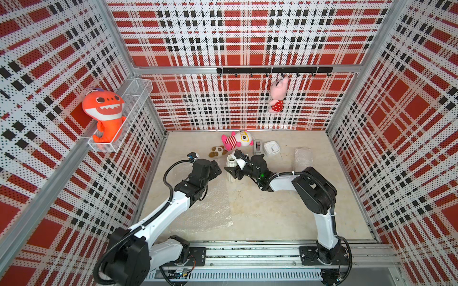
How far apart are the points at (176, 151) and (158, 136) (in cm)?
22.3
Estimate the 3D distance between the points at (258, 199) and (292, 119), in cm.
63.1
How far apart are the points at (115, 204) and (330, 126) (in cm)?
133.3
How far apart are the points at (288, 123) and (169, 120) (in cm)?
83.9
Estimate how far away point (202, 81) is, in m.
0.99
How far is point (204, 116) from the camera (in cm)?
120.1
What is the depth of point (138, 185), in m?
0.97
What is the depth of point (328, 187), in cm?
55.5
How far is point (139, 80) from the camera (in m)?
0.90
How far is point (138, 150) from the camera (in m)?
0.99
